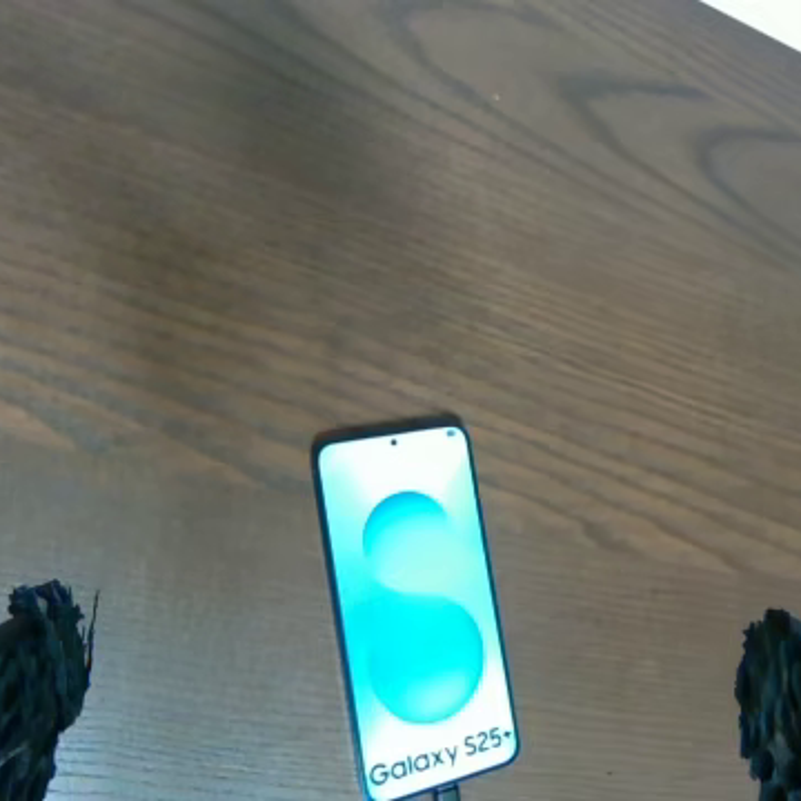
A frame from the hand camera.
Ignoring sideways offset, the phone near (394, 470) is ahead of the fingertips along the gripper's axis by 20.9 cm.
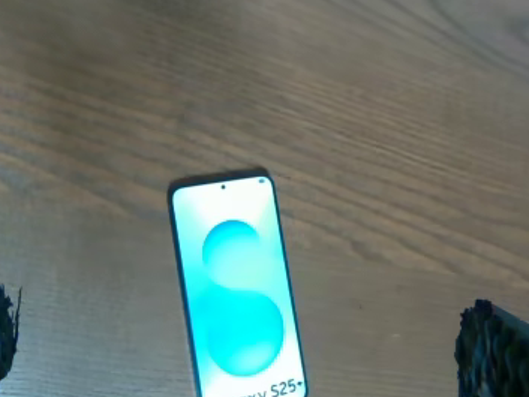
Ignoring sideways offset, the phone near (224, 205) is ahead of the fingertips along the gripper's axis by 20.9 cm.
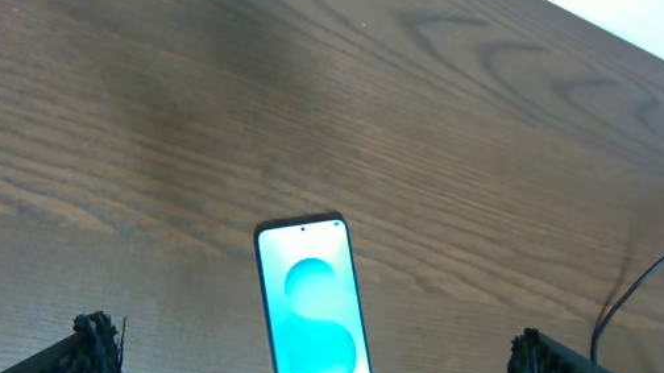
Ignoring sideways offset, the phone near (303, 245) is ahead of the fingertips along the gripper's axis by 20.9 cm.
